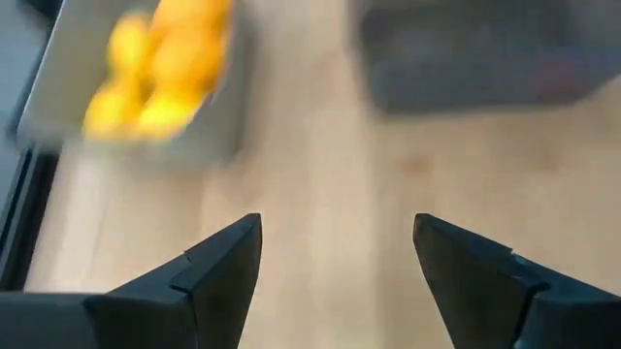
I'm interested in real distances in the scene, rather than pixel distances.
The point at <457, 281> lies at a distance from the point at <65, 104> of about 11.5 in.
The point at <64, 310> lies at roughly 1.4 in from the camera.
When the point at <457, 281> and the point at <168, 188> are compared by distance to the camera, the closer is the point at <457, 281>.
